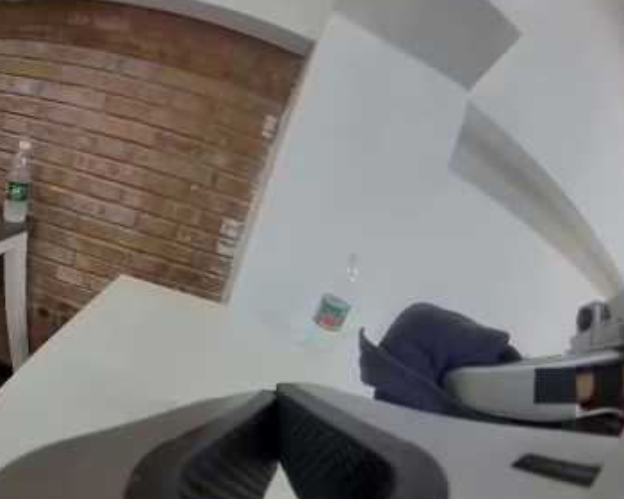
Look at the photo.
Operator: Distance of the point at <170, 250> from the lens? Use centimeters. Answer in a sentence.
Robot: The z-distance from the camera to the point at <170, 250> is 69.7 cm.
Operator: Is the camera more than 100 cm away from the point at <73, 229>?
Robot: No.
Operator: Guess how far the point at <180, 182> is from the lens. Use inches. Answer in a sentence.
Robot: The distance between the lens and the point at <180, 182> is 26.1 in.
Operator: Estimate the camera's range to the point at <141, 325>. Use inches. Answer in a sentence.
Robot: The depth of the point at <141, 325> is 15.3 in.
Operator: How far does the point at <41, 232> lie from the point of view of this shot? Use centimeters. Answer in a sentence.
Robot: The point at <41, 232> sits 56.3 cm from the camera.
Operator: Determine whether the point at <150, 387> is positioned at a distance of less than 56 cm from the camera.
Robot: Yes.
